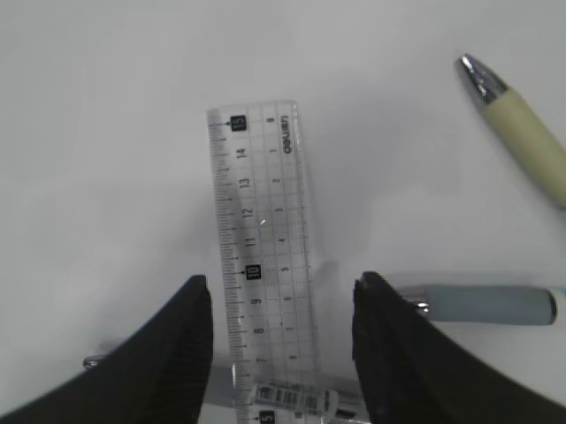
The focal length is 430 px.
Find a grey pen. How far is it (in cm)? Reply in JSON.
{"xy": [482, 303], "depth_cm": 14.0}
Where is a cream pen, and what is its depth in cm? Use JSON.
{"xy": [522, 132], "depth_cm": 13.1}
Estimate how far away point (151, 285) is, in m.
0.156
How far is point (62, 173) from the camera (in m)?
0.152
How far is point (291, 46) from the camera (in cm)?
14.2
